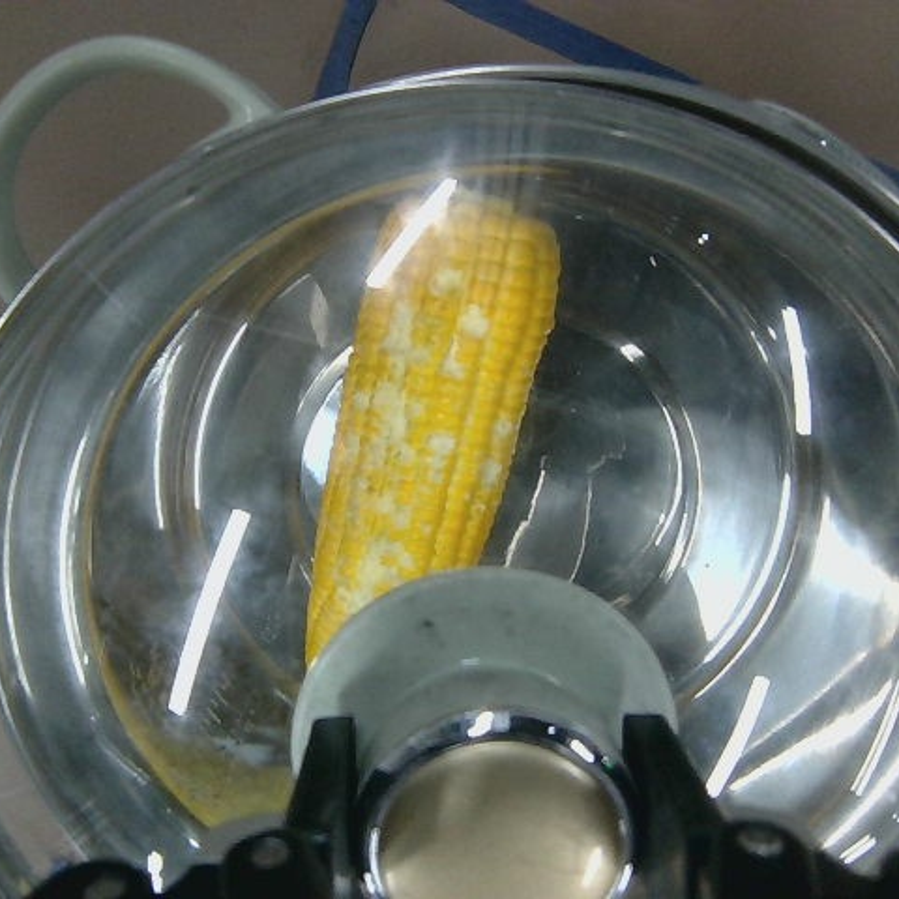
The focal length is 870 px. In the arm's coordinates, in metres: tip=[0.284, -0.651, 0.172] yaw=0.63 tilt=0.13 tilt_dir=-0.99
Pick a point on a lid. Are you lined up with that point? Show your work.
Lid: pixel (766, 444)
Spot straight below the gripper: (487, 763)
Error right in the picture ~ 0.092 m
Error up in the picture ~ 0.029 m
Picture right, in the arm's axes = (cos(yaw), sin(yaw)) = (cos(0.63), sin(0.63)) = (0.808, 0.589)
Picture up, in the arm's axes = (-sin(yaw), cos(yaw)) = (-0.589, 0.808)
Move = error right * picture right + error up * picture up = 0.092 * (0.808, 0.589) + 0.029 * (-0.589, 0.808) = (0.057, 0.078) m
New position = tip + move = (0.284, -0.651) + (0.057, 0.078) = (0.341, -0.573) m
Distance to move = sqrt(0.057**2 + 0.078**2) = 0.097 m
Lined up (within 0.02 m)? 0.097 >= 0.02, so no
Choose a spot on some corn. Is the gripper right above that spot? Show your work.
Corn: pixel (454, 323)
Spot straight below the gripper: (487, 763)
Error right in the picture ~ -0.003 m
Error up in the picture ~ 0.073 m
Picture right, in the arm's axes = (cos(yaw), sin(yaw)) = (cos(0.63), sin(0.63)) = (0.808, 0.589)
Picture up, in the arm's axes = (-sin(yaw), cos(yaw)) = (-0.589, 0.808)
Move = error right * picture right + error up * picture up = -0.003 * (0.808, 0.589) + 0.073 * (-0.589, 0.808) = (-0.045, 0.057) m
New position = tip + move = (0.284, -0.651) + (-0.045, 0.057) = (0.239, -0.594) m
Distance to move = sqrt((-0.045)**2 + 0.057**2) = 0.073 m
Lined up (within 0.02 m)? 0.073 >= 0.02, so no
